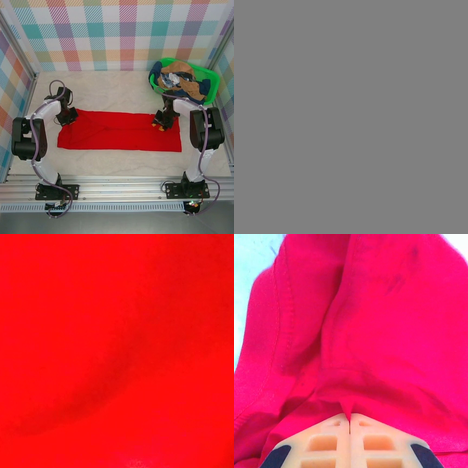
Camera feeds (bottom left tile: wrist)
distance camera the red cloth at pixel (123, 270)
Round it. Spell it out. Six centimetres
distance from camera to the point at (63, 360)? Round it. Spell it out. Seven centimetres
Estimate the distance that separates the point at (11, 335) and the point at (63, 360). Round it. Spell it out. One centimetre
Along the viewing direction, how far away is the point at (133, 381)? Round it. Spell it out. Seven centimetres
Which one's nearer, the point at (155, 256) or the point at (10, 458)? The point at (155, 256)
